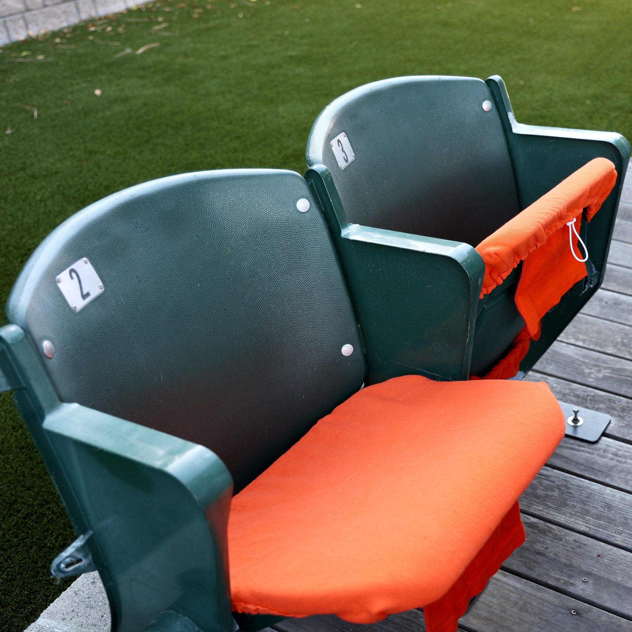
Give me the direct distance from the textured green plastic panel at x=199, y=314 to the white elastic loop at x=571, y=241.
Answer: 2.0 ft
How far away does the white elastic loop sit from the point where this was shot?
Answer: 5.4 ft
Estimate the camera's range to the orange seat cover at x=547, y=241.
Answer: 5.2 ft
Depth-wise, how much farther is the green armrest at x=406, y=292 than point x=81, y=455?
Answer: 1.0 ft
Does point x=212, y=535 or point x=293, y=309 sit farther from the camera?
Answer: point x=293, y=309
